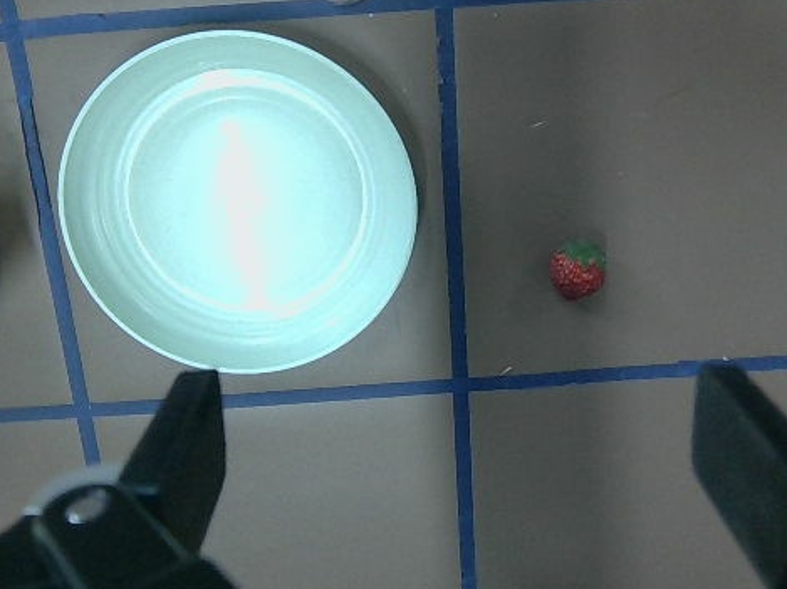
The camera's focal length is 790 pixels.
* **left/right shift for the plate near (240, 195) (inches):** 4.3 to the left
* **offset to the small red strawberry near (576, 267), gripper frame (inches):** 3.2 to the right / 2.5 down / 11.2 forward
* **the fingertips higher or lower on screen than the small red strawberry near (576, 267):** lower
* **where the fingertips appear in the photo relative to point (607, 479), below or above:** above
